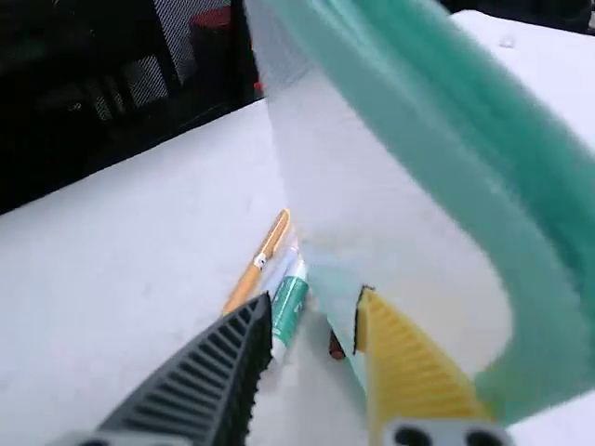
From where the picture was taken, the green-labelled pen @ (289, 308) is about 28 cm away.
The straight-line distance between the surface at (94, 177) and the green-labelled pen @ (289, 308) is 30 cm.
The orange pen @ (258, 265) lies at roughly 32 cm from the camera.
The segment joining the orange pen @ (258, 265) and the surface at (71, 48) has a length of 37 cm.
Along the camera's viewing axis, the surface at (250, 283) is 31 cm out.
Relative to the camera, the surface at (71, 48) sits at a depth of 49 cm.
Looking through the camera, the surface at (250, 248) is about 34 cm away.
